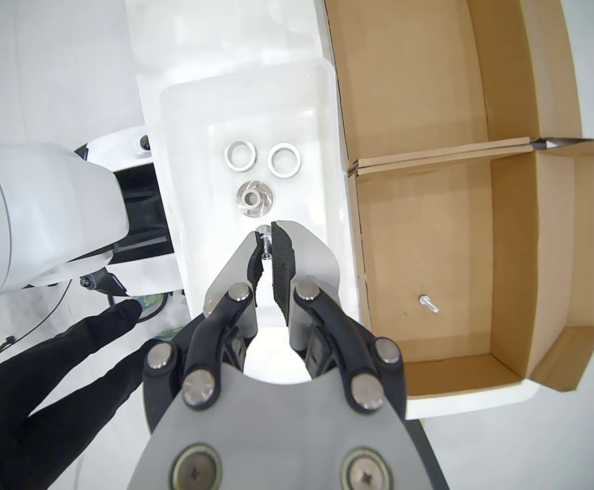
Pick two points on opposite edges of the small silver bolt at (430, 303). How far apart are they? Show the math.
Real size: about 3.5 cm
Edges: (419, 297), (439, 309)
Size in the image = sqrt((439 - 419)^2 + (309 - 297)^2) = 23 px
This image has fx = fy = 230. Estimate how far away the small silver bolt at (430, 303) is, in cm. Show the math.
Depth = focal length * real size / size in the image = 230 * 3.5 / 23 = 35.0 cm
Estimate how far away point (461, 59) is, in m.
0.281
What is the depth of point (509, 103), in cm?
25.7
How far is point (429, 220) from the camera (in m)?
0.320
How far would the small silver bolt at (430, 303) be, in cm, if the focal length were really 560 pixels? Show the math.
Depth = focal length * real size / size in the image = 560 * 3.5 / 23 = 85.2 cm
